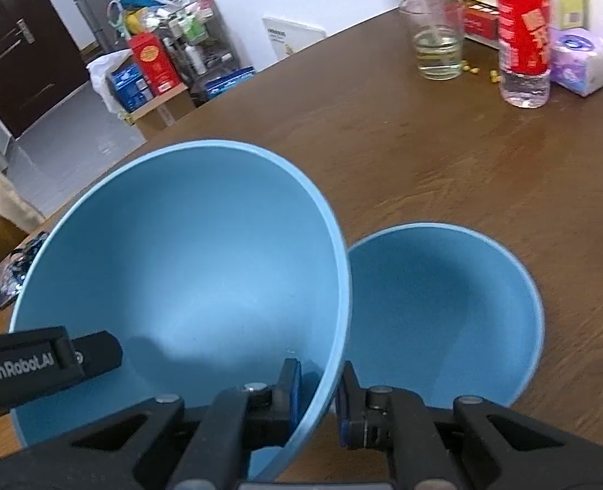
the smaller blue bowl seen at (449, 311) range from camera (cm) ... 27
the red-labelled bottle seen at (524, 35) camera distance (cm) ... 34
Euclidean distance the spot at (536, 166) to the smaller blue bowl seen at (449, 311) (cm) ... 20
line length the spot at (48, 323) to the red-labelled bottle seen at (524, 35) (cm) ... 47
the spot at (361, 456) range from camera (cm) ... 25
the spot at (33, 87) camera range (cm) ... 355
